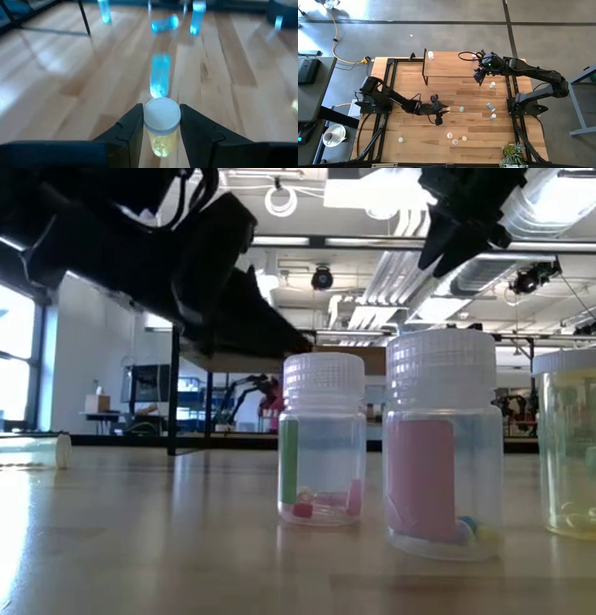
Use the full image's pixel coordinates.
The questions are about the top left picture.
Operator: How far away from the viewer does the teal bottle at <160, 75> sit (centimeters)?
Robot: Maybe 18.9 centimeters.
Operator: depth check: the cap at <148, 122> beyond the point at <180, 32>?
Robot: no
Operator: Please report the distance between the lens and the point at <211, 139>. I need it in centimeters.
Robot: 6.2 centimeters.
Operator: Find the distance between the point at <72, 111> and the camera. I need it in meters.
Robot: I'd estimate 0.201 meters.
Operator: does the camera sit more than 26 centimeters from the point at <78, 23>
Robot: yes
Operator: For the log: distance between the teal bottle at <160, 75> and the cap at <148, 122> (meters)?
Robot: It's about 0.100 meters.
